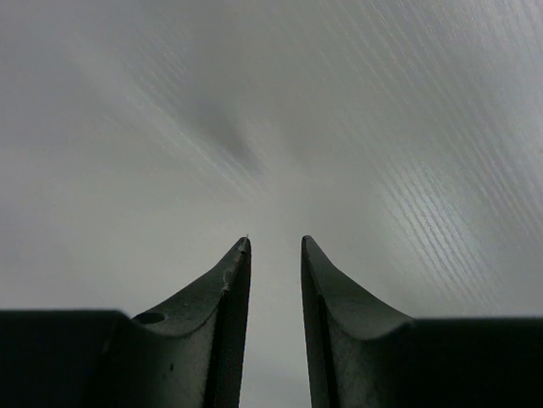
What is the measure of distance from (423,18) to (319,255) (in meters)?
0.089

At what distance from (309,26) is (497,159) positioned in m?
0.105

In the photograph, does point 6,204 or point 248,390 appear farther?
point 248,390

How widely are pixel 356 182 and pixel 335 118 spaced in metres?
0.037

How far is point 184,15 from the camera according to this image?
13.2 cm

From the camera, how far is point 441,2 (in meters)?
0.127

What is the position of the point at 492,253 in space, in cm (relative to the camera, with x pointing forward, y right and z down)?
(21.4, 12.4, 2.8)

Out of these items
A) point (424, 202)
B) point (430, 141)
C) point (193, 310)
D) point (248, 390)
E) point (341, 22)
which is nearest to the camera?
point (193, 310)

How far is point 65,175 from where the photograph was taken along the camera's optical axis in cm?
18.1

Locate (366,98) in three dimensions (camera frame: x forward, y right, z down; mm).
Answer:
(152, 38, -42)

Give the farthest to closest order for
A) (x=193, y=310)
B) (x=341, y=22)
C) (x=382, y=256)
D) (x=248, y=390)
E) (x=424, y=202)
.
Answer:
(x=248, y=390) > (x=382, y=256) > (x=424, y=202) > (x=341, y=22) > (x=193, y=310)

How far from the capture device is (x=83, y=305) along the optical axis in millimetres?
258

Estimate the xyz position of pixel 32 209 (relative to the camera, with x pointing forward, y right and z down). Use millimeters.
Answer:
(197, -122, 3)

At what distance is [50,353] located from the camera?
33 millimetres

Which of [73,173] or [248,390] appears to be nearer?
[73,173]

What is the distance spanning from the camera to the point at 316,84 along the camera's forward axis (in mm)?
148

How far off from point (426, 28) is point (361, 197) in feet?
0.265

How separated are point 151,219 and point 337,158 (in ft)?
0.329

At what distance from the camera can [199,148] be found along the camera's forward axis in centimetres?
17.0

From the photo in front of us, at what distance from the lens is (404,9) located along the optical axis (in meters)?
0.129

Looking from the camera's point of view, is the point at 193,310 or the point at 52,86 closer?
the point at 193,310

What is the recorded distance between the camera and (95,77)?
148 millimetres
